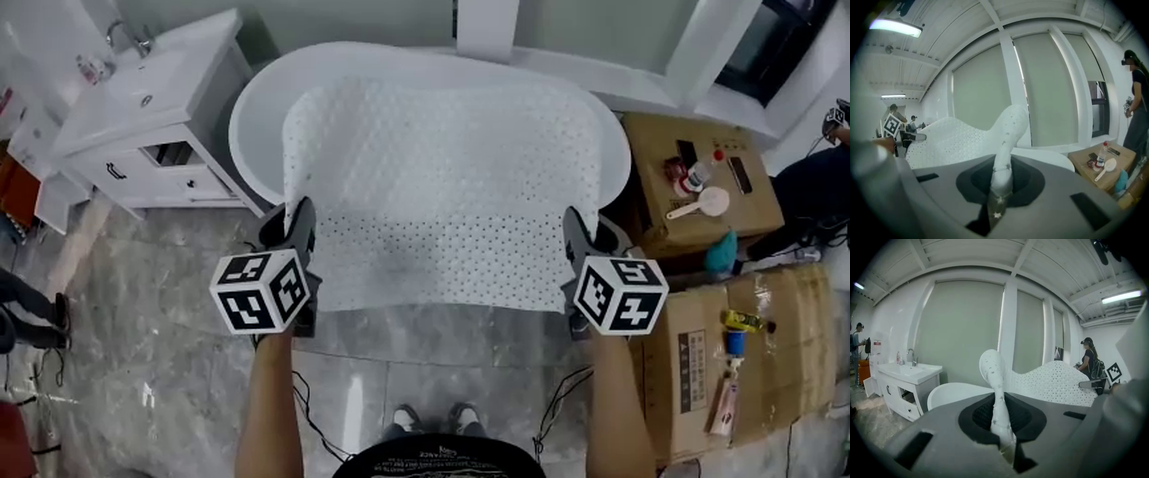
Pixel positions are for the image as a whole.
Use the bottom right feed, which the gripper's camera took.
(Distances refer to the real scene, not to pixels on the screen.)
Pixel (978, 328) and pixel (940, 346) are sixty-eight centimetres apart.
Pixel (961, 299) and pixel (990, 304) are fifty-three centimetres apart.
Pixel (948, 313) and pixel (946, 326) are twenty-six centimetres apart.
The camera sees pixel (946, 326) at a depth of ninety-three centimetres.
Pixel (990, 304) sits one hundred seven centimetres from the camera.
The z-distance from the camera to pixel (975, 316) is one hundred three centimetres.
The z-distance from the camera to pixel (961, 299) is ninety-four centimetres.
